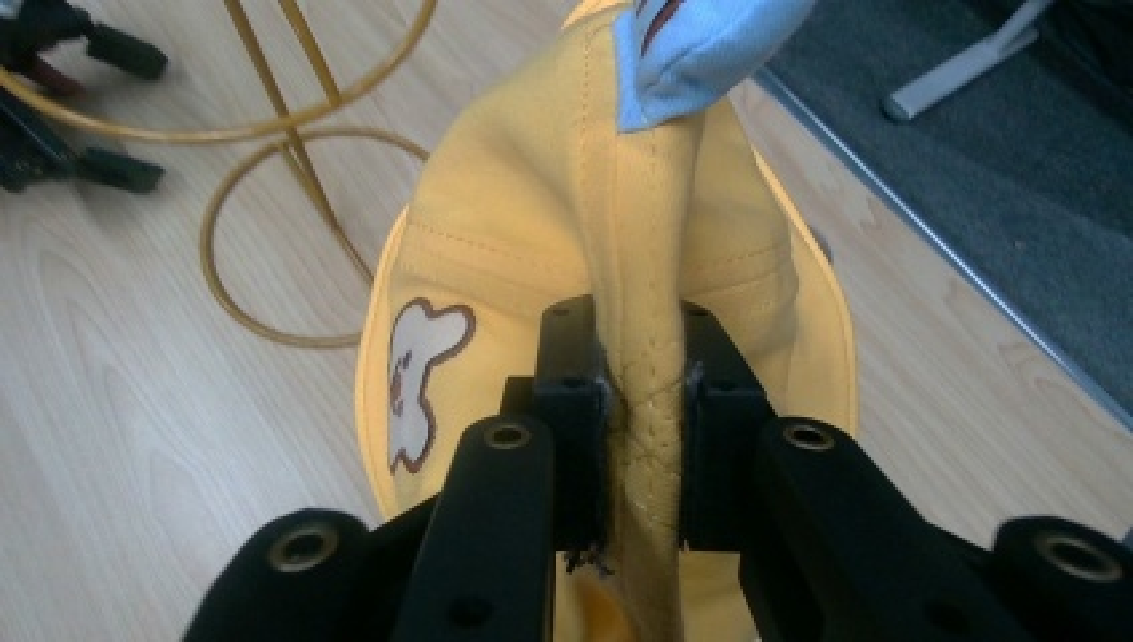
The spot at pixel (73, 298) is 0.00 m above the work surface.
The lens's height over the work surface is 0.33 m.
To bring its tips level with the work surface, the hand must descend 0.23 m.
